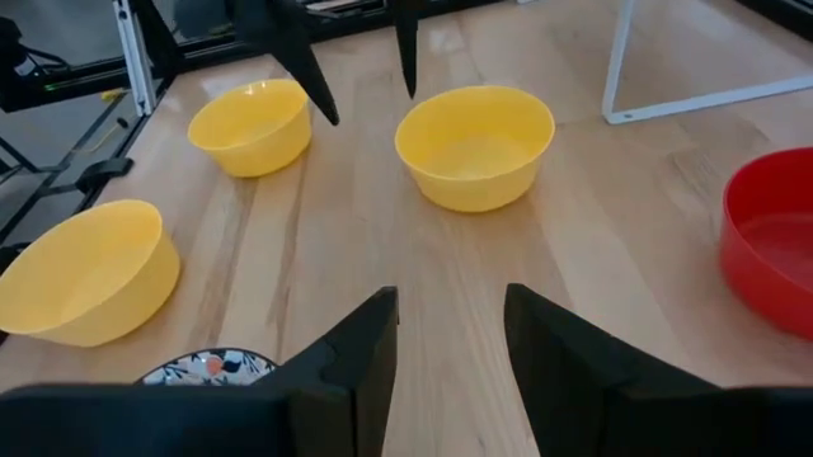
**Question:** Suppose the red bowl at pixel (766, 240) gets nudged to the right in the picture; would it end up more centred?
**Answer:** No.

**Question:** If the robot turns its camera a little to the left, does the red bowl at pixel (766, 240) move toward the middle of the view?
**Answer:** No.

